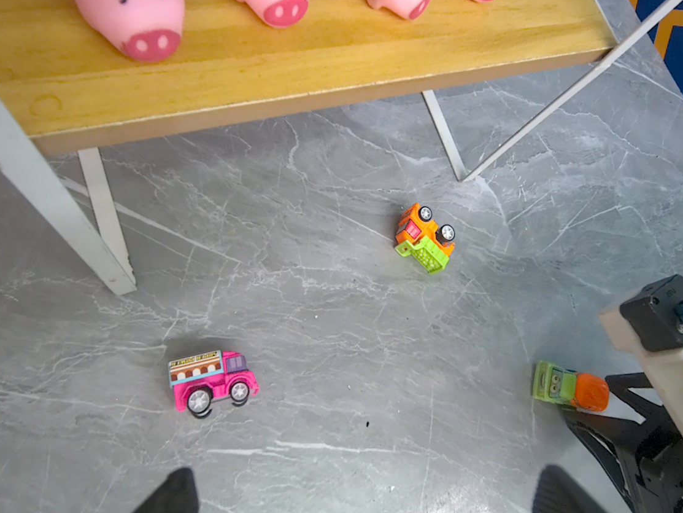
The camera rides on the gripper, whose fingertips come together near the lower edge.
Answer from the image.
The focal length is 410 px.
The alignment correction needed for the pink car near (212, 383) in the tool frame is 3.6 in left and 3.3 in down.
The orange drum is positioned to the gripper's right.
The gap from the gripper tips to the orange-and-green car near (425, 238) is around 9.3 in.
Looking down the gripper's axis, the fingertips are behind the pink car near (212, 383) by 4.9 in.
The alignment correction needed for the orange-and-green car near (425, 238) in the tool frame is 1.8 in right and 1.8 in down.
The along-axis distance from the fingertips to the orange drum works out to 7.7 in.
